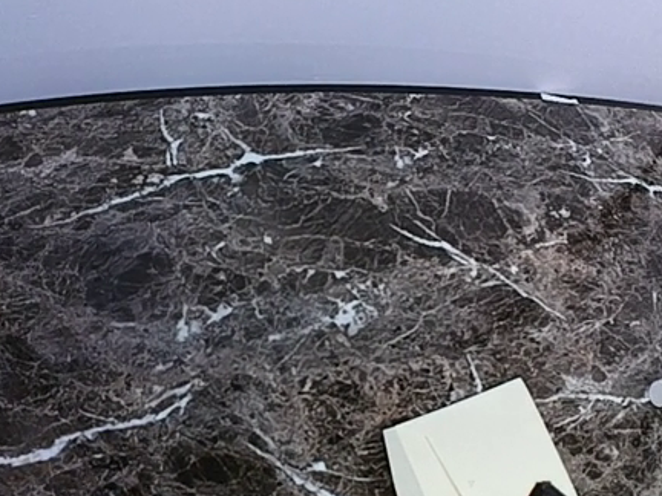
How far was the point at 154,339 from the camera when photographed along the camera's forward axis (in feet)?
1.10

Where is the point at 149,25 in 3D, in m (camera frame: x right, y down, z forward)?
(-0.163, -0.202, 0.428)

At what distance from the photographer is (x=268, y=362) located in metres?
0.34

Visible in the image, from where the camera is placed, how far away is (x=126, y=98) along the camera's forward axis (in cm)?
45.4

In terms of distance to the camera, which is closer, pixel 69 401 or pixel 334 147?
pixel 69 401

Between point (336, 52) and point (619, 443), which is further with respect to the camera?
point (336, 52)

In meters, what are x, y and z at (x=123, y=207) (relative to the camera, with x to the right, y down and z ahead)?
(-0.161, -0.031, 0.387)

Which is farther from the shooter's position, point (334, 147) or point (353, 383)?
point (334, 147)

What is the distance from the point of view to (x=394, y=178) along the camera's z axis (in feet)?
1.53

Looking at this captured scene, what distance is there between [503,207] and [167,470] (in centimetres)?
36.4

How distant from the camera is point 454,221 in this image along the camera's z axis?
451 millimetres

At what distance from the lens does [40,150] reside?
399 millimetres

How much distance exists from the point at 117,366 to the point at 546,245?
37.5cm

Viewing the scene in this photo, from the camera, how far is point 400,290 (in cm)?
39.9

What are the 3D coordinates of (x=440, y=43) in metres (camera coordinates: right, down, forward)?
(0.120, -0.221, 0.534)

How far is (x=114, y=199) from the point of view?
389 millimetres

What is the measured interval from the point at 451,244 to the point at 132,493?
310mm

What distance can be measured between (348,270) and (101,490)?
235mm

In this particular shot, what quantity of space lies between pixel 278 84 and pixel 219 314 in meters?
0.27

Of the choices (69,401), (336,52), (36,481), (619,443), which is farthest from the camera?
(336,52)

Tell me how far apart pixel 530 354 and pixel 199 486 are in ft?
0.87

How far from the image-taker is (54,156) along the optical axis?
1.312 ft

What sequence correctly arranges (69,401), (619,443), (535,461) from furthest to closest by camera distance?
(619,443), (535,461), (69,401)
